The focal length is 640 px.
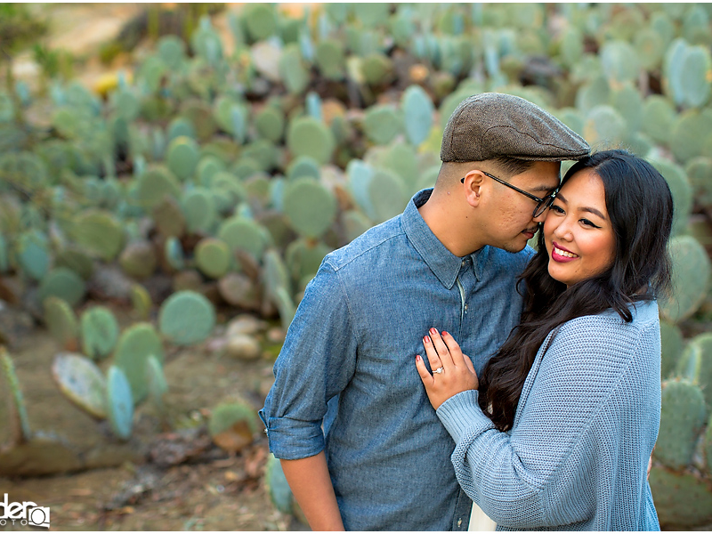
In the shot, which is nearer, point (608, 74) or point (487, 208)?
point (487, 208)

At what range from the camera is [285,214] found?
15.7ft

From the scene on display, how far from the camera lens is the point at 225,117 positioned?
712cm

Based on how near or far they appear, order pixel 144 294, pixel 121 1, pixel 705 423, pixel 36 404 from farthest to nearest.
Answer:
pixel 121 1
pixel 144 294
pixel 36 404
pixel 705 423

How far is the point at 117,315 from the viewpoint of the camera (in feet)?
17.4

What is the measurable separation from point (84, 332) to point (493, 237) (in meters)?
3.51

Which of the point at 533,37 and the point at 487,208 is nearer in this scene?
the point at 487,208

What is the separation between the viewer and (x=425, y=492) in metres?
1.50

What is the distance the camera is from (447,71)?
294 inches

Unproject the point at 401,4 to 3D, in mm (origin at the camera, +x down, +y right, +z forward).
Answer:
(-3591, 627, 8786)

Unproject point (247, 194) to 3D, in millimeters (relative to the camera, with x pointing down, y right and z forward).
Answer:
(-635, -946, 5664)

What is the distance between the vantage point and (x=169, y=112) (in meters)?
7.82

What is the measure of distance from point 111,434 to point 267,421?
8.26 feet

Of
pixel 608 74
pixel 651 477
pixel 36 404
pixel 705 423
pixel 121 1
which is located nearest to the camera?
pixel 651 477

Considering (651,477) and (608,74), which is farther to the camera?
(608,74)

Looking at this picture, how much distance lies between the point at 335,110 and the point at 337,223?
2.54 m

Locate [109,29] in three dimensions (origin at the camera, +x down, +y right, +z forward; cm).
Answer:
(-412, -427, 1127)

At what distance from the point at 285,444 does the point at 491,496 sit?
1.56 ft

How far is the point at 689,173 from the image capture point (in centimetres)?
438

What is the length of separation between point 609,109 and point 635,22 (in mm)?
3348

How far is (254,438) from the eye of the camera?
3.54m

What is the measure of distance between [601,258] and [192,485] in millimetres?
2629

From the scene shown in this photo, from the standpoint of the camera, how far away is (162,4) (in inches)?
438
